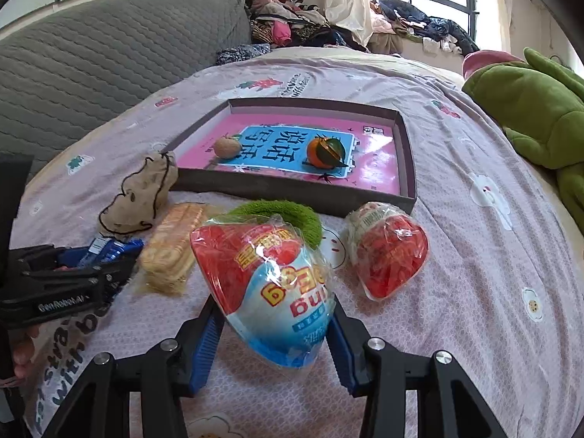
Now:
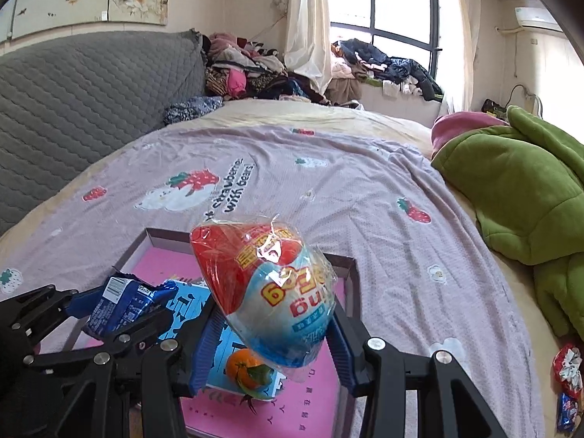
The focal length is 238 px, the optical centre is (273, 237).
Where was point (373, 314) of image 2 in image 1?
[417, 147]
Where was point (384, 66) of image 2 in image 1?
[423, 24]
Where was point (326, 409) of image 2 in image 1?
[391, 187]
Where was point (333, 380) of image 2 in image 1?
[392, 171]
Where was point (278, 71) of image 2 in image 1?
[320, 23]
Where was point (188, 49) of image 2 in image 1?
[232, 4]
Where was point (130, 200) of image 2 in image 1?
[204, 97]
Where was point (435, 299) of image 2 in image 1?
[467, 152]
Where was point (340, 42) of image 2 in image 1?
[378, 0]
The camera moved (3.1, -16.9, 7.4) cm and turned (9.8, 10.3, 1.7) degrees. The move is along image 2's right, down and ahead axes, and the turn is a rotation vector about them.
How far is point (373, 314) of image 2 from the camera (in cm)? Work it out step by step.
Match in image 1: (417, 147)
Lens distortion: too large to triangulate
Depth by eye ≈ 24.7 cm
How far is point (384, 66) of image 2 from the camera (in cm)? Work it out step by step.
Match in image 1: (423, 24)
Lens distortion: too large to triangulate
Depth by eye ≈ 188.8 cm
